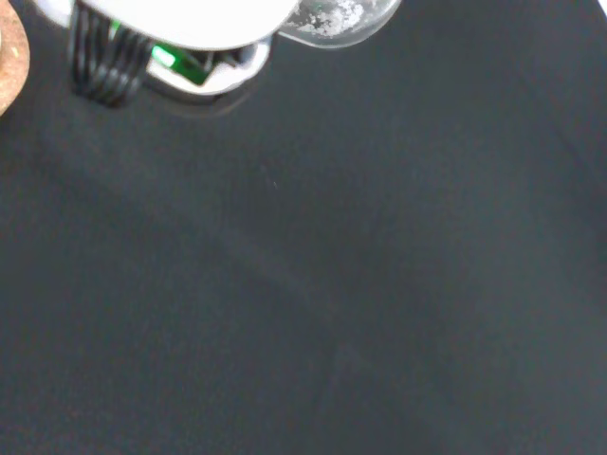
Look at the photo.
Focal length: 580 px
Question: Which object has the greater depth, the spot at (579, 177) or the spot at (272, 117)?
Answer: The spot at (579, 177)

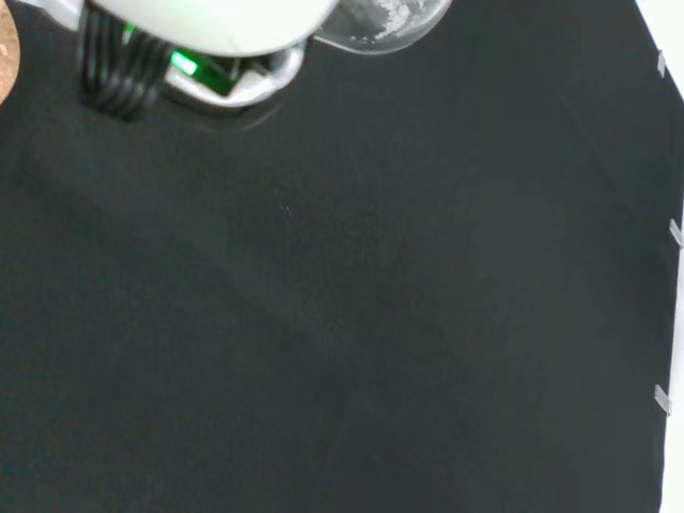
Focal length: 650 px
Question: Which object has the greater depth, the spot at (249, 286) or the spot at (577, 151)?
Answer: The spot at (577, 151)

